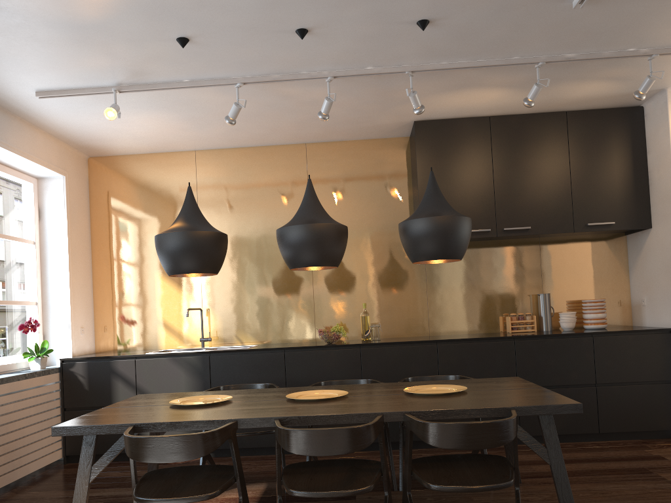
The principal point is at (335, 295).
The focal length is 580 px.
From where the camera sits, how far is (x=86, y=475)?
2.80 m

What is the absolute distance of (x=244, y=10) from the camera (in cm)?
309

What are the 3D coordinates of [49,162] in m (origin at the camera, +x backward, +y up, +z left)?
(-4.92, 1.12, 2.43)

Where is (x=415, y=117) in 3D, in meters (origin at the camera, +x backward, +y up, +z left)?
(-4.97, 1.52, -0.68)

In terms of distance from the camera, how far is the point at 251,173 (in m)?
5.56

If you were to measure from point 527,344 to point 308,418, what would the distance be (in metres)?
2.62

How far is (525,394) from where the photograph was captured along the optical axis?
118 inches

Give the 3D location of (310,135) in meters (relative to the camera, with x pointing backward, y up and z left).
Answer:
(-5.33, 1.46, 0.23)

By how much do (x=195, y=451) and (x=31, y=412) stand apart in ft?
8.66

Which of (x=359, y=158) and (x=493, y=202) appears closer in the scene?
(x=493, y=202)

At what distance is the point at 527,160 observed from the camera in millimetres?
4982

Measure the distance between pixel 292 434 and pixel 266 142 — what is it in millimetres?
3656

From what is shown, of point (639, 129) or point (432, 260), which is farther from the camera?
point (639, 129)

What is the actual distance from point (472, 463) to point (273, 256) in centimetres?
326

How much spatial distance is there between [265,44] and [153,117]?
155 cm

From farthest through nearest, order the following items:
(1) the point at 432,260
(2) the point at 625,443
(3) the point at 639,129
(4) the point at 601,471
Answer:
(3) the point at 639,129 > (2) the point at 625,443 > (4) the point at 601,471 > (1) the point at 432,260

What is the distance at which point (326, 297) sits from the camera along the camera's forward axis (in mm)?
5499

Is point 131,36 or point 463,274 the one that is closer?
point 131,36

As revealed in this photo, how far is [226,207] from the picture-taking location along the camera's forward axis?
5568 millimetres

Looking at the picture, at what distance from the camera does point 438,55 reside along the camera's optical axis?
3765 mm

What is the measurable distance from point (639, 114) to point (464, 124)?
1.48 metres

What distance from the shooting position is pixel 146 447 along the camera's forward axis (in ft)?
8.08

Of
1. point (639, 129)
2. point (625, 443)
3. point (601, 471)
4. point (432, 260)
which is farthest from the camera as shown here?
point (639, 129)
